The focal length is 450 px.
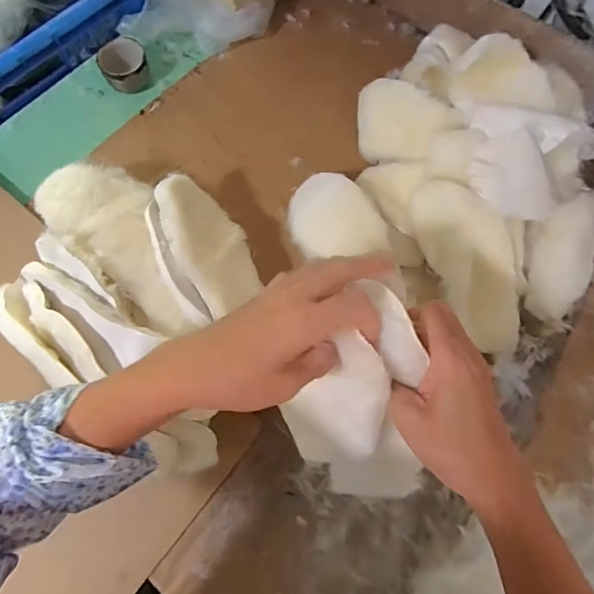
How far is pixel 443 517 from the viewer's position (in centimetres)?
46.6

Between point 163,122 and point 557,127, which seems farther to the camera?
point 163,122

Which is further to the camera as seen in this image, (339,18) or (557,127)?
(339,18)

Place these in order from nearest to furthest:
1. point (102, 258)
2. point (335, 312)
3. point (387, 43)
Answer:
point (335, 312)
point (102, 258)
point (387, 43)

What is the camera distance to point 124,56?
1.925 ft

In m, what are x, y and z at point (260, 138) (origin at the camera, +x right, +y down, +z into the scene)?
(-0.049, -0.210, 0.564)

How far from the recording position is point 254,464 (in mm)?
493

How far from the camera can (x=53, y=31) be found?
53.9 cm

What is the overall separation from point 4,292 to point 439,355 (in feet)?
1.379

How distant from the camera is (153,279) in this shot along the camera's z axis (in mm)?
458

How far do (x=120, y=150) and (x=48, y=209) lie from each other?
0.489 ft

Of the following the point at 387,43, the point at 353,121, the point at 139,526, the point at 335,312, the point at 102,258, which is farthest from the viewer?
the point at 387,43

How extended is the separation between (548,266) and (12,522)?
0.498 meters

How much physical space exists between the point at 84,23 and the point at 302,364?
0.600 meters

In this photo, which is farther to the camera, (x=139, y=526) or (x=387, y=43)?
(x=387, y=43)

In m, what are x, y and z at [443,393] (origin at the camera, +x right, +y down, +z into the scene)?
(0.089, 0.057, 0.288)

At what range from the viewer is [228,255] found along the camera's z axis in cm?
46.8

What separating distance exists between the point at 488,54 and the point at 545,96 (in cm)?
7.5

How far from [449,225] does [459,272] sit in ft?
0.166

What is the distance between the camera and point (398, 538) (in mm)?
485

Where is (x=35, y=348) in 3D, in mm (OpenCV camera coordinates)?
(-248, 46, 418)

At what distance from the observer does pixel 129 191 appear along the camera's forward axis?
45.2cm

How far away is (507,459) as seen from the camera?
28.5 cm
